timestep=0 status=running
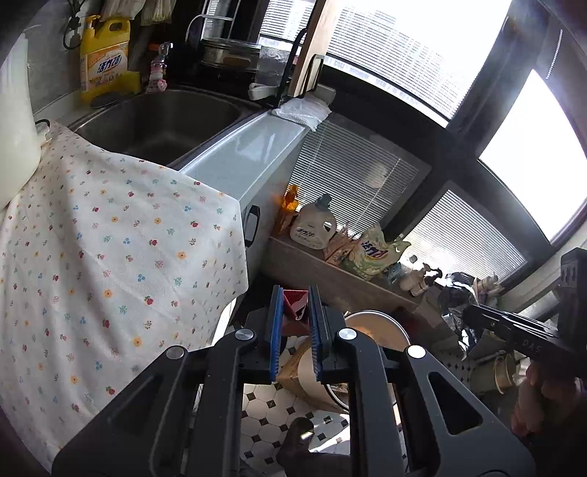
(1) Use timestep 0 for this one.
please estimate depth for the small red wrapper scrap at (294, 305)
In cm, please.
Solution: 12.0 cm.
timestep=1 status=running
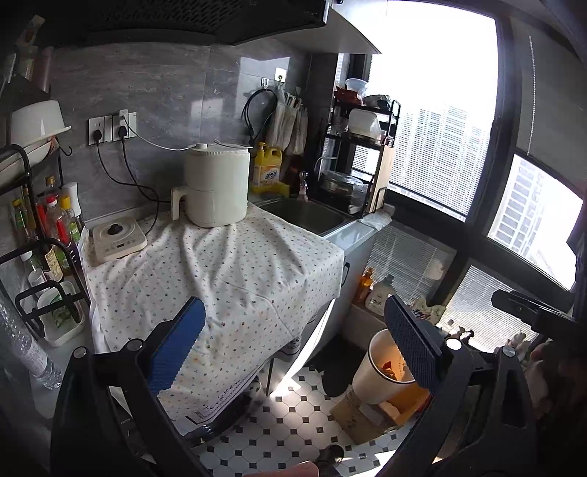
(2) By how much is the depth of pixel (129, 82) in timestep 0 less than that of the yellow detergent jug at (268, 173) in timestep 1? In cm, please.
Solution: 68.1 cm.
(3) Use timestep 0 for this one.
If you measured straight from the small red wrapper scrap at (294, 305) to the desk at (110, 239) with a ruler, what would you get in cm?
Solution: 18.2 cm.
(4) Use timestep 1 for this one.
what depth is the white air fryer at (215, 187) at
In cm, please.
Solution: 65.0 cm.
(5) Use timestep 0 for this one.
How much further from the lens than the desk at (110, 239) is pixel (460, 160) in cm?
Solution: 39.6 cm.
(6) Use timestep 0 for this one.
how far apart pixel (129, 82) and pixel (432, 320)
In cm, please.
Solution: 153.8 cm.
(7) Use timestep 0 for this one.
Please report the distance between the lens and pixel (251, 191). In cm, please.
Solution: 28.6 cm.
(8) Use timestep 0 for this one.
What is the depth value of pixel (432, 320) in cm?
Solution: 96.3 cm.
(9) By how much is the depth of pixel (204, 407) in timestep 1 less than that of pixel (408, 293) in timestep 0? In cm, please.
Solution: 57.4 cm.
